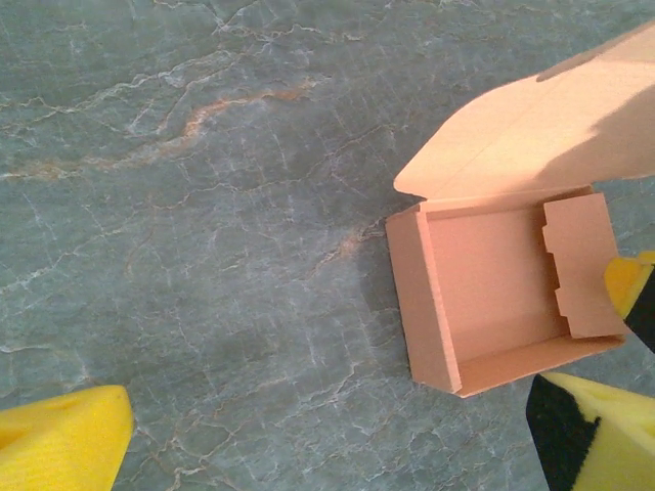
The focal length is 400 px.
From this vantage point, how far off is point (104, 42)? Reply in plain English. In camera coordinates, point (104, 42) has a depth of 0.212 metres.
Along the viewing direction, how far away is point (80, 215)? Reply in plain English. Relative to the camera, point (80, 215) sits at a depth of 0.197 metres.
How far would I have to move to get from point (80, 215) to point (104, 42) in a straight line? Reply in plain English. From point (80, 215) to point (104, 42) it is 0.095 metres.
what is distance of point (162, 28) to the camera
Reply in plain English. The photo places point (162, 28) at a depth of 0.224 metres.
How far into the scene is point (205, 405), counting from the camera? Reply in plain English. Relative to the camera, point (205, 405) sits at a depth of 0.206 metres.
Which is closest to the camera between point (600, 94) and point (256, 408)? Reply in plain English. The nearer to the camera, of point (600, 94) and point (256, 408), is point (600, 94).
